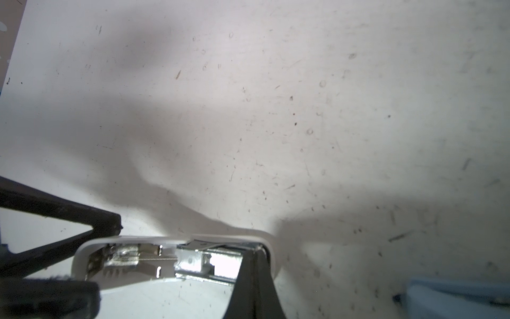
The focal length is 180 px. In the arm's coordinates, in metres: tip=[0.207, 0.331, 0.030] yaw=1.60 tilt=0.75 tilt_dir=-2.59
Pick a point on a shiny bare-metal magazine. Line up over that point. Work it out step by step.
Shiny bare-metal magazine: at (192, 262)
Where the gripper would land: (264, 248)
Offset right in the picture: about -0.039 m
Offset up in the picture: about -0.007 m
Picture right, in the arm's axes = (cos(yaw), sin(yaw)) = (cos(1.60), sin(1.60)) = (-0.029, 1.000)
Picture up, in the arm's axes = (-sin(yaw), cos(yaw)) = (-1.000, -0.029)
Move = offset right * picture right + offset up * picture up = -0.039 * (-0.029, 1.000) + (-0.007) * (-1.000, -0.029) = (0.008, -0.039) m
Goal = tip + move = (0.207, 0.331) + (0.008, -0.039) = (0.215, 0.292) m
Length of the move = sqrt(0.008^2 + (-0.039)^2) = 0.040 m
Lined up before moving (within 0.02 m)? 0.040 >= 0.02, so no
